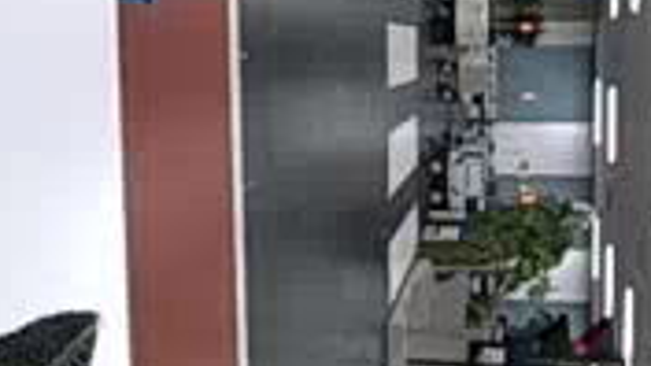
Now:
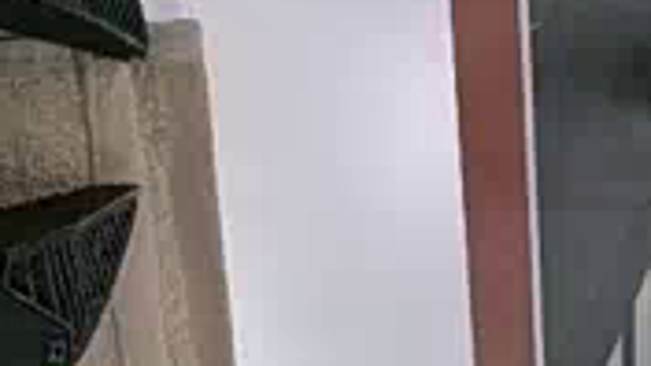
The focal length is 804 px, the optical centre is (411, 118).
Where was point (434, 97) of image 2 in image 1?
[108, 271]
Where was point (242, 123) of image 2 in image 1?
out of view
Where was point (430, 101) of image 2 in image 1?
[104, 275]
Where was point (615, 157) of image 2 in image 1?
[329, 313]
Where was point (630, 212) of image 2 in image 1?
out of view
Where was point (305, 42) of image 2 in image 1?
out of view
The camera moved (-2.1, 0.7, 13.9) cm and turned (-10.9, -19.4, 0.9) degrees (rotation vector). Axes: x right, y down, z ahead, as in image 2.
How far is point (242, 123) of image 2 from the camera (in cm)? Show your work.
Same point in image 1: out of view, so can't triangulate
Depth: about 26.6 cm
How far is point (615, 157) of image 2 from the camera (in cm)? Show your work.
Same point in image 1: (329, 313)
Lens distortion: small
Without the rotation = (329, 313) rotated by (10.9, 19.4, -0.9) degrees = (606, 157)
Shift in x = 606 - 615 = -9 px, too small to triangulate
Depth: about 459.4 cm
